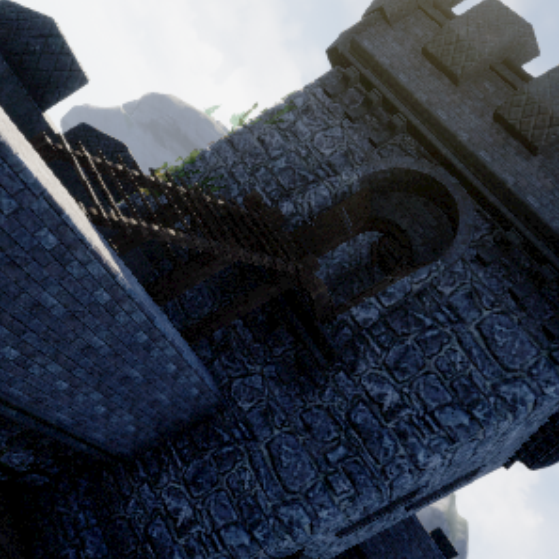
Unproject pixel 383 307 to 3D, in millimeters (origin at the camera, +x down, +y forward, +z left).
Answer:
(677, 13724, -2108)

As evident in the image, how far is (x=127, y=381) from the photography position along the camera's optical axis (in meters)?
9.99

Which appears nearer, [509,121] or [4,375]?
[4,375]

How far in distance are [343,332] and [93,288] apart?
7.14m

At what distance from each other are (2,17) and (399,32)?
10476 millimetres

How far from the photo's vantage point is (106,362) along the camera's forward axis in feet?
30.0

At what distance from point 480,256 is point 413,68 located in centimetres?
522

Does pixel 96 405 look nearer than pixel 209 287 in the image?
Yes

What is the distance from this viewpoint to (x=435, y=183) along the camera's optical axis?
15256mm

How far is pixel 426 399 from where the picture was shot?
12.9 meters

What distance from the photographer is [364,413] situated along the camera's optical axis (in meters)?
12.9

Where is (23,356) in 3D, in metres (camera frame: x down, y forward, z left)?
(1.08, 7.85, 3.58)

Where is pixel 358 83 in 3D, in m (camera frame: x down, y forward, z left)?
(-4.95, 16.86, -1.84)

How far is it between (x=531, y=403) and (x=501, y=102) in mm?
6834

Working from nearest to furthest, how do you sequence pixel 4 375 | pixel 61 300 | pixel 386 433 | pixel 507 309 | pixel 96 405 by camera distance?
1. pixel 61 300
2. pixel 4 375
3. pixel 96 405
4. pixel 386 433
5. pixel 507 309

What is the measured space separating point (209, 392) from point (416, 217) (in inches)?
276

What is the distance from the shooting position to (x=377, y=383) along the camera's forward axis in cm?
1317

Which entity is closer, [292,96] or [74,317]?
[74,317]

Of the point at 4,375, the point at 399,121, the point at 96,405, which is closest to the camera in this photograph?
the point at 4,375

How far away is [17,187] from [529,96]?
1213 cm

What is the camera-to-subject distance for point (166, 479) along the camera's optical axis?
12.8m

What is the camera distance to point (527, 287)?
13582 mm

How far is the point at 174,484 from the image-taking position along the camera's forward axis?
12.7 m
